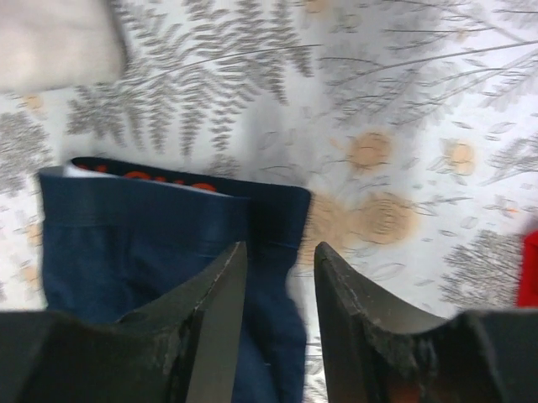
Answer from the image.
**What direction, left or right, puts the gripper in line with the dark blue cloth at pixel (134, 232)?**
left

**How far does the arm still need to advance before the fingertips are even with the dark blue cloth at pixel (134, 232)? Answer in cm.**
4.0

